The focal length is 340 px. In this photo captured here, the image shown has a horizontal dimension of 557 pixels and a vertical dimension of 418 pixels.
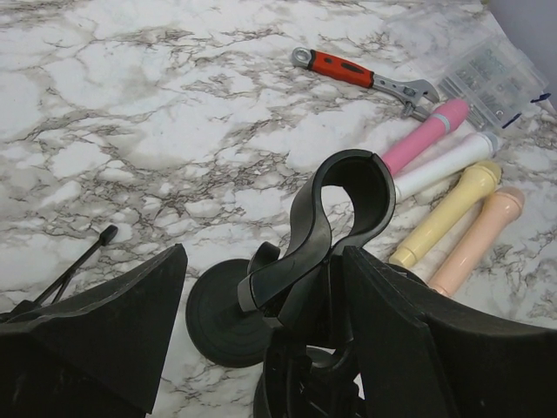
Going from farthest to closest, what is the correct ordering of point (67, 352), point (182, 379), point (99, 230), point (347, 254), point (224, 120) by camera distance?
point (224, 120), point (99, 230), point (182, 379), point (347, 254), point (67, 352)

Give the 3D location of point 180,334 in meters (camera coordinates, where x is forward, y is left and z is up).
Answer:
(0.338, 0.100, -0.121)

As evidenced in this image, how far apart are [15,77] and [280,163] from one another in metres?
0.32

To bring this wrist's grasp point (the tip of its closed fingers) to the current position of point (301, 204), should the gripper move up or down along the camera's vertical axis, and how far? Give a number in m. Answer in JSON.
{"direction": "up", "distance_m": 0.023}

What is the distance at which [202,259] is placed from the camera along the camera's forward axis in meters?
0.37

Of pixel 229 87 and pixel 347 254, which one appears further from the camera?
pixel 229 87

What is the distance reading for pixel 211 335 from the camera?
1.080 feet

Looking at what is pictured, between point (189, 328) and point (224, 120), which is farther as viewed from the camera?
point (224, 120)

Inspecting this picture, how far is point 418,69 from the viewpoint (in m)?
0.60

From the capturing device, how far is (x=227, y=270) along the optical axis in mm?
362

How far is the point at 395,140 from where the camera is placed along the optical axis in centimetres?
51.6

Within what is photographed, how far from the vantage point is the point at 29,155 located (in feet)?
1.18

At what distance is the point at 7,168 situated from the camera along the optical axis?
349 millimetres

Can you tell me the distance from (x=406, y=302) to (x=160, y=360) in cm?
8.6

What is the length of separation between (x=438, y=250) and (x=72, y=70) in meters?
0.52

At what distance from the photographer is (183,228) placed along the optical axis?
377mm

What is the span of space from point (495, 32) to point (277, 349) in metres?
0.85

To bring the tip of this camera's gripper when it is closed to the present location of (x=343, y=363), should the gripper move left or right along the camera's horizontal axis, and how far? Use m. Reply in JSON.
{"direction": "right", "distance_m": 0.033}

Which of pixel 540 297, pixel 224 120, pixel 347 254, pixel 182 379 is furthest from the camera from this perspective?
pixel 540 297

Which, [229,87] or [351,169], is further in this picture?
[229,87]

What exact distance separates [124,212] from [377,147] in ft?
1.15

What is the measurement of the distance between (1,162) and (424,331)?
1.417ft

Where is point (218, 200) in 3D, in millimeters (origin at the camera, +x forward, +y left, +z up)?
(401, 74, 15)

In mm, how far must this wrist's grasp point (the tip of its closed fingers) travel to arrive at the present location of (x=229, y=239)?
245

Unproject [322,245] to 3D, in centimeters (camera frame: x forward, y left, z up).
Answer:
(15.0, -1.8, -1.4)

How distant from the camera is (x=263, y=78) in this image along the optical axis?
488 millimetres

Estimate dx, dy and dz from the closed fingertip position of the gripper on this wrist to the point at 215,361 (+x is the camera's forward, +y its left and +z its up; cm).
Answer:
(18.1, 5.7, -12.6)
